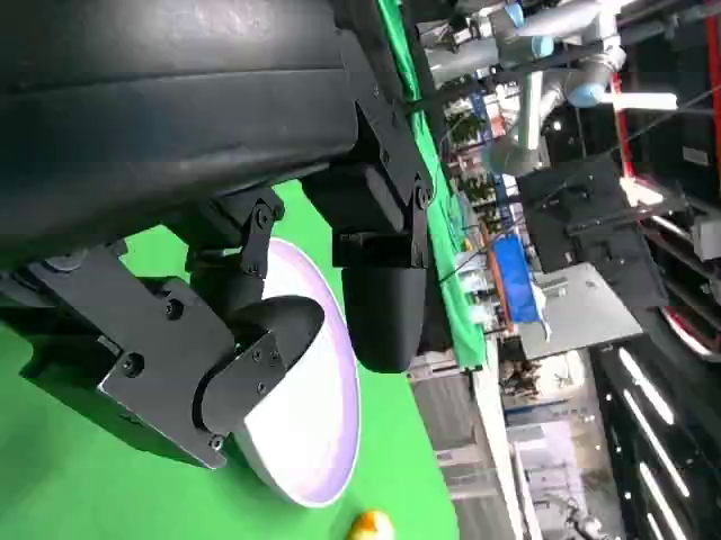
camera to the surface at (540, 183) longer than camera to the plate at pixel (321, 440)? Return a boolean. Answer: true
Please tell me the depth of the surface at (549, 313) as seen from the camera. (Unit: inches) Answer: 65.3 in
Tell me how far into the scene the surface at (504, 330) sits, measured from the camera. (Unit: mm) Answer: 1261 mm
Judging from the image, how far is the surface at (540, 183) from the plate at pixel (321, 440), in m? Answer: 2.629 m
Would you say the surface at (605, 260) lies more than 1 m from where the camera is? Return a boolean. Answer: true
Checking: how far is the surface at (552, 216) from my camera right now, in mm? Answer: 2587 mm
